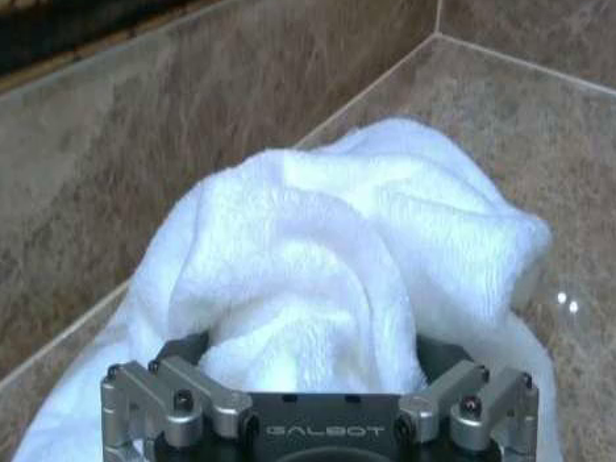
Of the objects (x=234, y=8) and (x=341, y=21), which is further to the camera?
(x=341, y=21)

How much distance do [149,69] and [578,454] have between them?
0.964 feet

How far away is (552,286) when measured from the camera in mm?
311

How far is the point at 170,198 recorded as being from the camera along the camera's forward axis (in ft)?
0.980

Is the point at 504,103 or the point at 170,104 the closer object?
the point at 170,104

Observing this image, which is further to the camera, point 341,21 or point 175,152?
point 341,21

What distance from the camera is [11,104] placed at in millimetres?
202

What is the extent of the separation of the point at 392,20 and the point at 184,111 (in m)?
0.286

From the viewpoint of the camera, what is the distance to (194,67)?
0.921 feet

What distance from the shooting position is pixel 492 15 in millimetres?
533

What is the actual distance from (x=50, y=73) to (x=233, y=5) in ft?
0.414

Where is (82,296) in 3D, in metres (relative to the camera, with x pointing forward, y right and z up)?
(0.268, -0.144, -0.032)

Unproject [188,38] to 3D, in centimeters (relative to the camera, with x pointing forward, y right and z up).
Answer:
(27.0, -7.7, 9.3)

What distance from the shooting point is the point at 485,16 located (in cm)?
54.0

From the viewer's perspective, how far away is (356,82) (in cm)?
45.2

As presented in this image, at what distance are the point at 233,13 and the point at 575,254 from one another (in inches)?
11.29

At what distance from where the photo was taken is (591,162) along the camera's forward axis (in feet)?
1.332
